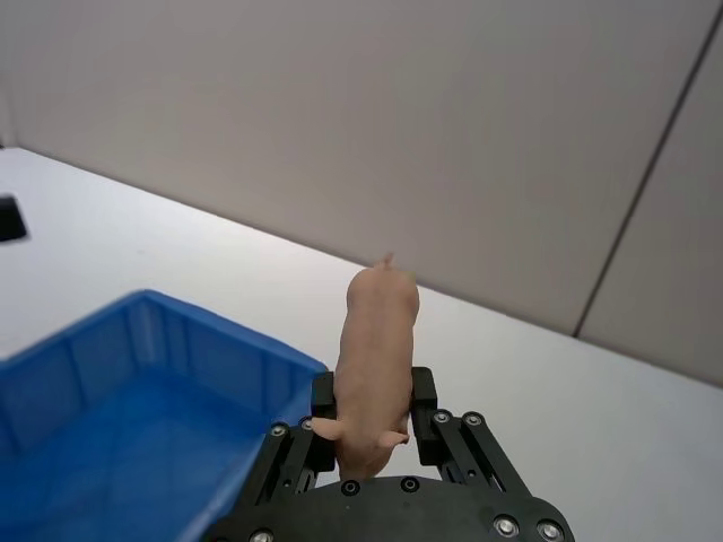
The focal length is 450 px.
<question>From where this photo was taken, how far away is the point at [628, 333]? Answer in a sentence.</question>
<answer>The distance between the lens and the point at [628, 333] is 47.4 centimeters.</answer>
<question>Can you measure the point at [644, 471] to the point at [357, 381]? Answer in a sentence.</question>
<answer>The straight-line distance between the point at [644, 471] and the point at [357, 381] is 32.4 centimeters.</answer>
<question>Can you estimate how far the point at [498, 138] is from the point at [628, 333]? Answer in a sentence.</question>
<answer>distance from the point at [628, 333] to the point at [498, 138] is roughly 25.1 centimeters</answer>
